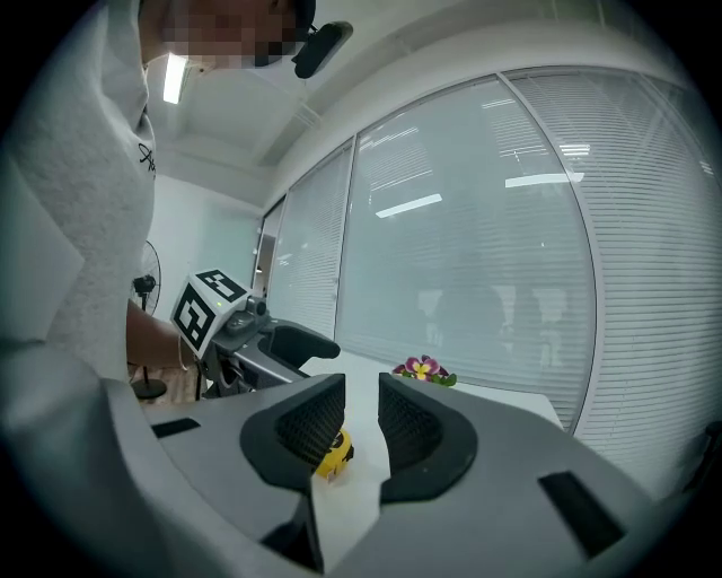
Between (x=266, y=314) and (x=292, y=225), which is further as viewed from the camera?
(x=292, y=225)

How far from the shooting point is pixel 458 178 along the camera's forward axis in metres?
0.57

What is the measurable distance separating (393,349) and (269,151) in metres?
3.26

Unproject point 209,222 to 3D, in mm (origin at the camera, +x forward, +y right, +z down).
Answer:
(1787, -2099, -904)

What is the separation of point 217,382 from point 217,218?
275.5 centimetres

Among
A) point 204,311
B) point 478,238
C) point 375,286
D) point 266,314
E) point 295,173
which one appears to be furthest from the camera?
point 295,173

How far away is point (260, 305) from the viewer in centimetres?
20.1

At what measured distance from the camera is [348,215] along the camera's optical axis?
0.97 m

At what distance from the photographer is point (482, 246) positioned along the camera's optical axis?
510 mm

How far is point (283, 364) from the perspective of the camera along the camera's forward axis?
0.495 feet

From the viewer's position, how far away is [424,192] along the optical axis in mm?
670

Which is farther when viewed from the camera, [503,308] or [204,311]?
[503,308]

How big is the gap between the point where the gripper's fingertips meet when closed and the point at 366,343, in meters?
0.70

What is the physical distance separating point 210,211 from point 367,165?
2317 millimetres

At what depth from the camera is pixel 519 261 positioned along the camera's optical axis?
0.43m

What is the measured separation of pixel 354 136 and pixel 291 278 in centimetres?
122.9

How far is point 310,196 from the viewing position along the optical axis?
133.7cm

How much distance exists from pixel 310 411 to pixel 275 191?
8.830ft

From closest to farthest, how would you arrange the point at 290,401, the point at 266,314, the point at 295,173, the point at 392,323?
the point at 290,401
the point at 266,314
the point at 392,323
the point at 295,173

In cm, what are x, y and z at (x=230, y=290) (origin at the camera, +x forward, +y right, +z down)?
(17.6, -15.9, 0.2)

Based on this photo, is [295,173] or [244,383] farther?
[295,173]

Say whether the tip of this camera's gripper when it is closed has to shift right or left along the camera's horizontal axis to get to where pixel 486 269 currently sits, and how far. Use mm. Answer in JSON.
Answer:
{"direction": "right", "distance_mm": 419}

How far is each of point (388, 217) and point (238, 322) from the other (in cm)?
77.0

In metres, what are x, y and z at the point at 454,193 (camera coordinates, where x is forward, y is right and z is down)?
(0.586, 0.364, -0.382)

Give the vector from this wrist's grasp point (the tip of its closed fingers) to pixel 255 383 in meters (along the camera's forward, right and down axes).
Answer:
(0.033, -0.099, 0.040)

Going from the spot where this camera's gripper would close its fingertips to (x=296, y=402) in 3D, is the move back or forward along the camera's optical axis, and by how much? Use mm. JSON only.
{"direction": "back", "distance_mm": 40}

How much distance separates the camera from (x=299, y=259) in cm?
127.9
